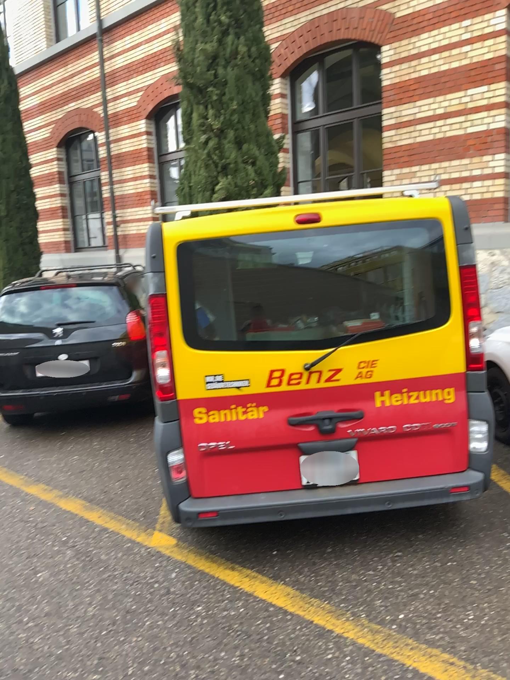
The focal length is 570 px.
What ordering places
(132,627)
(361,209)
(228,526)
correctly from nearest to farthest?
1. (132,627)
2. (361,209)
3. (228,526)

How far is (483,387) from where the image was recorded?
3.01 m

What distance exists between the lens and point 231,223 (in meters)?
2.90

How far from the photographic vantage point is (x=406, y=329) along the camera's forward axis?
288 centimetres

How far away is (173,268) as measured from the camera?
2.90m

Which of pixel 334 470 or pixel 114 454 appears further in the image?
pixel 114 454

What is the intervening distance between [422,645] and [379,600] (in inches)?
13.7

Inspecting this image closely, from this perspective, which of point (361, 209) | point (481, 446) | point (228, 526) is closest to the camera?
point (361, 209)

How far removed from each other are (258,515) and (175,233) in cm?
155

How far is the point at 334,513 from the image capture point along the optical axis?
3160 millimetres

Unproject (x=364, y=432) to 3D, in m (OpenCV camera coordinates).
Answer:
(0.57, 0.52, 2.94)

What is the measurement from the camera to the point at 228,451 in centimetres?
295

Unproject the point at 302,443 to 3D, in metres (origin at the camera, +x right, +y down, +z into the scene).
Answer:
(0.25, 0.58, 2.93)

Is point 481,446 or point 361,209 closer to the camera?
point 361,209

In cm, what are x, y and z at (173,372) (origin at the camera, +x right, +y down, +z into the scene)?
(-42, 20, 291)

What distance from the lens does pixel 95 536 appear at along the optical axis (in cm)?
345

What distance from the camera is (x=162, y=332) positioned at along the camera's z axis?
294 cm

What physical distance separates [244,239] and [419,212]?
35.2 inches

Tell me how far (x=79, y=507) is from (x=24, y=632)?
130cm

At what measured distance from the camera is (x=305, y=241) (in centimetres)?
288

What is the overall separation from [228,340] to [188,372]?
0.26m

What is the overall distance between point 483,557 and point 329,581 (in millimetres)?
814

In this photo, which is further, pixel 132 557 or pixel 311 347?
pixel 132 557
